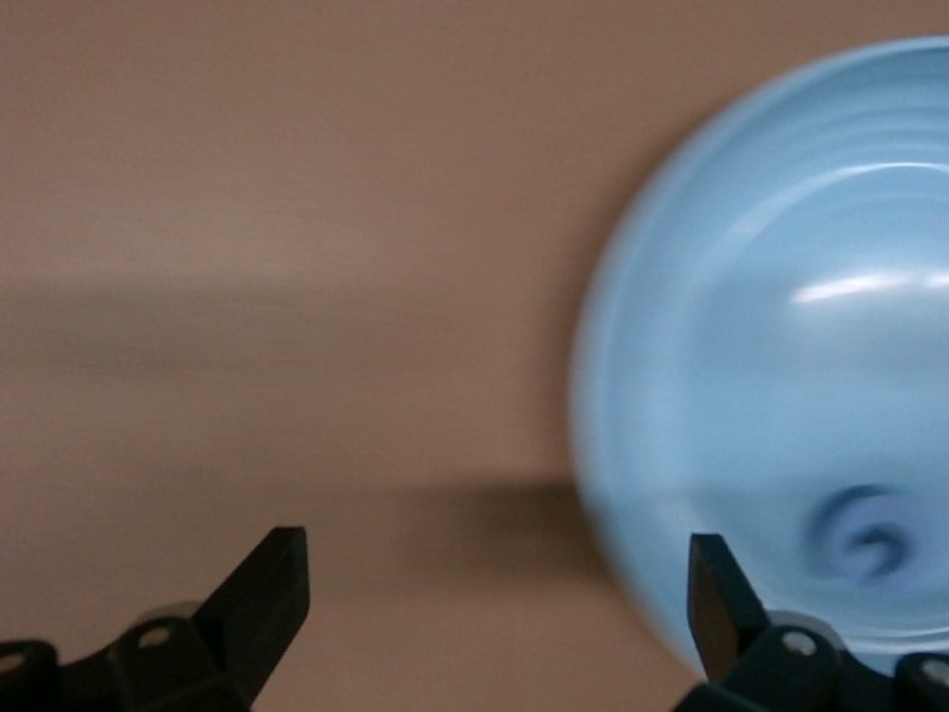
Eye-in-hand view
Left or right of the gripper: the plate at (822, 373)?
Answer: right
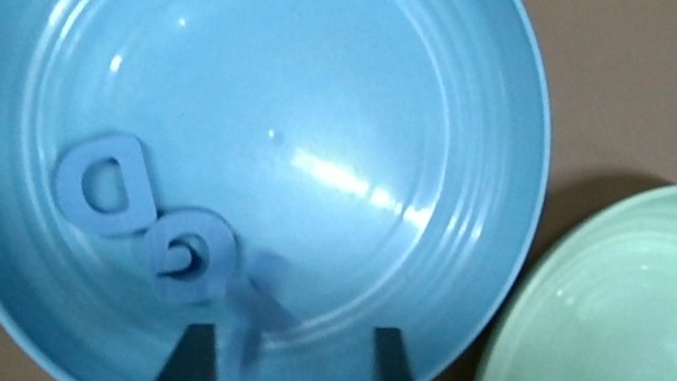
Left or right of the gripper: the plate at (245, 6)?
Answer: left
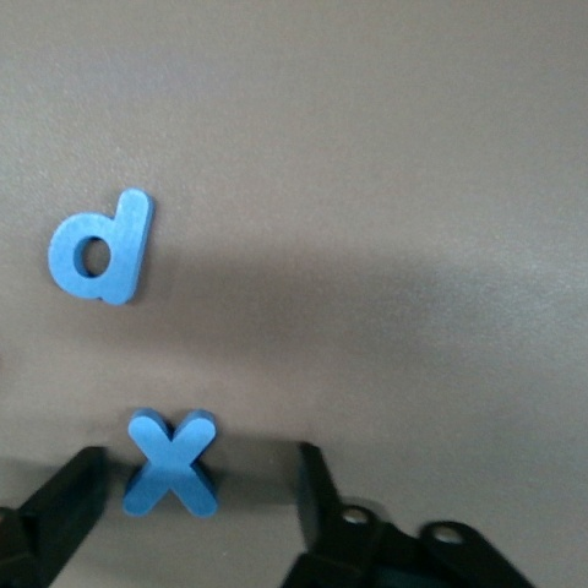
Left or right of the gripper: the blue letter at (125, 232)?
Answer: left
